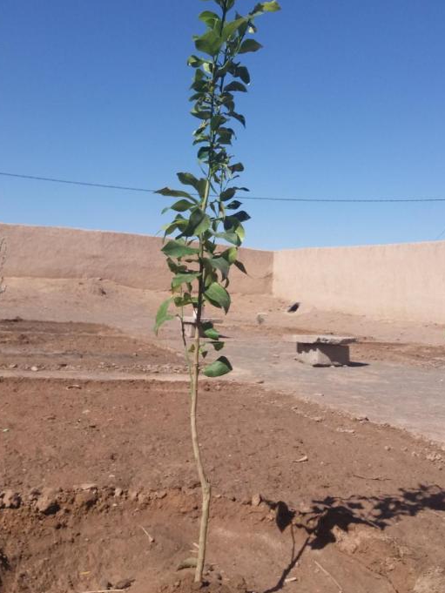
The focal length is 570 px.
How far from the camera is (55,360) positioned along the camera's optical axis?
27.0ft

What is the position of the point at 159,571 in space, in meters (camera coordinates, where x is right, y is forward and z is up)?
(-0.30, 2.77, -1.29)

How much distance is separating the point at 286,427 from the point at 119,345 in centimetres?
591

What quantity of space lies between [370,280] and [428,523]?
1885 cm

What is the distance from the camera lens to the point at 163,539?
9.96ft

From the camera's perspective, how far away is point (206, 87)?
2.32 metres

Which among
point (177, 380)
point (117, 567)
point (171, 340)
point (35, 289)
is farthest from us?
point (35, 289)

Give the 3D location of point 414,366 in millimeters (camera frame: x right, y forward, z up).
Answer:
(3448, 10431, -1242)

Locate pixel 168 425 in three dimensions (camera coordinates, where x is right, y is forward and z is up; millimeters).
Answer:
(-453, 4866, -1076)

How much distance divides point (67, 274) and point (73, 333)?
10.9m

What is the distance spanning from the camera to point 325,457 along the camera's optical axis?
4243 millimetres

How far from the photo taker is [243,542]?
3116mm

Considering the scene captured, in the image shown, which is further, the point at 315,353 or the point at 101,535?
the point at 315,353

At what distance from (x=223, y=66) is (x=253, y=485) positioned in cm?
247

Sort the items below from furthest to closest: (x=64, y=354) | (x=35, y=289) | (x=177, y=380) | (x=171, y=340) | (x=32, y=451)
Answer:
(x=35, y=289) > (x=171, y=340) > (x=64, y=354) > (x=177, y=380) > (x=32, y=451)

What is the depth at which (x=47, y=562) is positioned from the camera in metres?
2.76

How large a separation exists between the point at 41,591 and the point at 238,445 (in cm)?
205

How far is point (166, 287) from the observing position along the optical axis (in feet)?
81.2

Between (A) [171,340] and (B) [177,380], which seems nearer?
(B) [177,380]

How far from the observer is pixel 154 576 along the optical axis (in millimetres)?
2725

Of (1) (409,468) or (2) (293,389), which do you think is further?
(2) (293,389)

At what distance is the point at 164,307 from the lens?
7.02 feet

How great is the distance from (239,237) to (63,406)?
3647 mm
